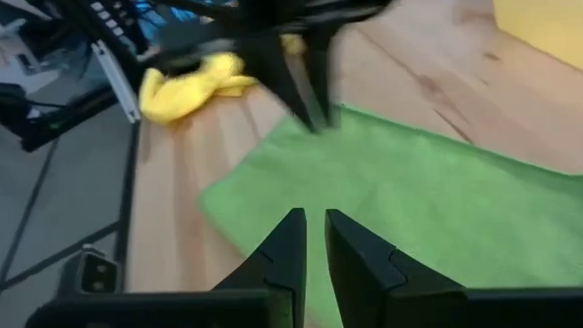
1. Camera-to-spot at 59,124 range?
65.4cm
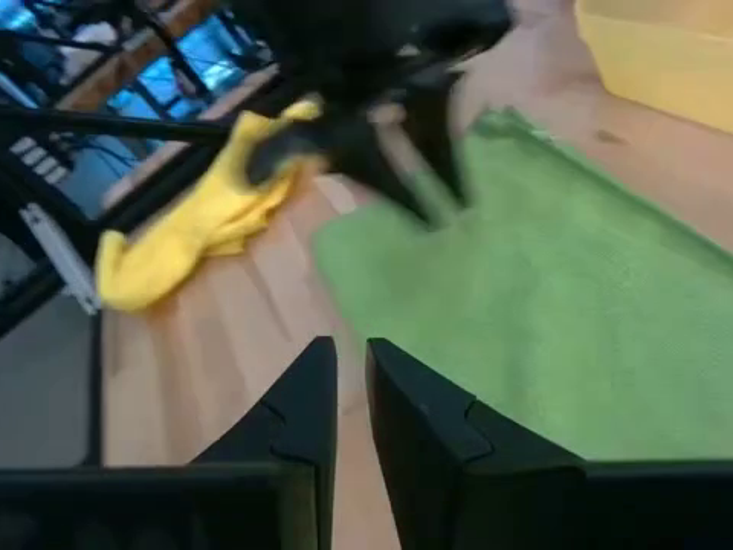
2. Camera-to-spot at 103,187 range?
67.8cm
